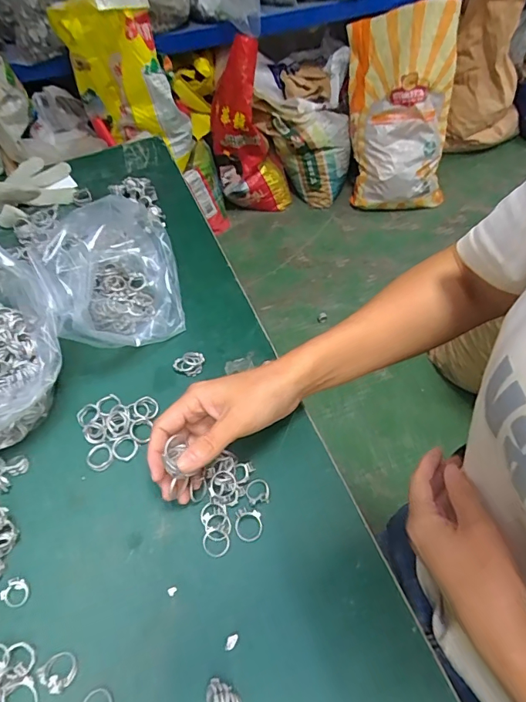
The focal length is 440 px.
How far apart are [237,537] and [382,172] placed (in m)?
1.584

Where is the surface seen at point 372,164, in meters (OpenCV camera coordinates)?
(0.402, -0.682, 1.616)

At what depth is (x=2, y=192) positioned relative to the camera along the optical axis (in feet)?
1.852

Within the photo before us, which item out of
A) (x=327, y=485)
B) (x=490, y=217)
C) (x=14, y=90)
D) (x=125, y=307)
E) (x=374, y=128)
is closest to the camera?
(x=490, y=217)

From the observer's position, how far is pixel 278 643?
0.296 meters

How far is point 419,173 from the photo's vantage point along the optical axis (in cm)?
164.9

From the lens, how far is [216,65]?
1702 mm

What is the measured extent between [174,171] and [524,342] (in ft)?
1.775

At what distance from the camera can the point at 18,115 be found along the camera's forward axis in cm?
125.1

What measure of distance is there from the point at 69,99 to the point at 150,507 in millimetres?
1605

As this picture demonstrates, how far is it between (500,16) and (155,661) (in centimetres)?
207.6

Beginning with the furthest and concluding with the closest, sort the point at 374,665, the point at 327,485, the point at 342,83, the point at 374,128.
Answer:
the point at 342,83 > the point at 374,128 > the point at 327,485 > the point at 374,665

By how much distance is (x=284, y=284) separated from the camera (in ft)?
5.020

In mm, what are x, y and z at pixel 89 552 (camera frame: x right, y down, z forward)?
(-134, 156, 342)

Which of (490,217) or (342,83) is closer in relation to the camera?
(490,217)

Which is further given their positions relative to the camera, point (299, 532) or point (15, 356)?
point (15, 356)

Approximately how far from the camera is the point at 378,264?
158.6 centimetres

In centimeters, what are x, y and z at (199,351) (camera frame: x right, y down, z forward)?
(-6.3, 0.0, 43.9)

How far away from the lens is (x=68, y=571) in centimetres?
33.4

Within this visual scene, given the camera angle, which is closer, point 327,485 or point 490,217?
point 490,217

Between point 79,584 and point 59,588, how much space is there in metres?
0.014

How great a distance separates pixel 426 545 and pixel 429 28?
1673mm

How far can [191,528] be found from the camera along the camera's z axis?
343mm
